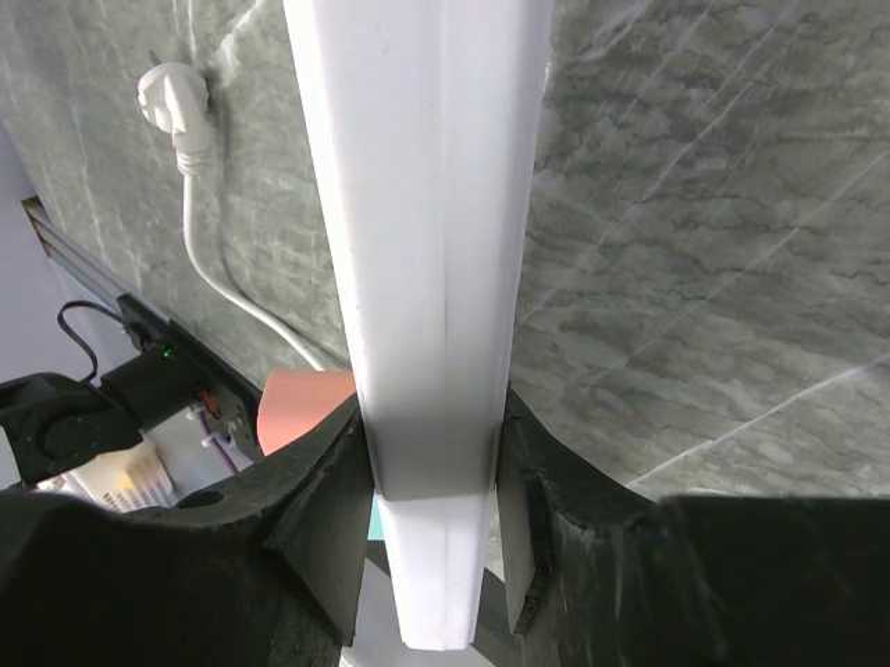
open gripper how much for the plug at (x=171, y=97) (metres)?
I'd say 0.027 m.
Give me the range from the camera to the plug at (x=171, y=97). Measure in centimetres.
It's about 25.7 cm away.
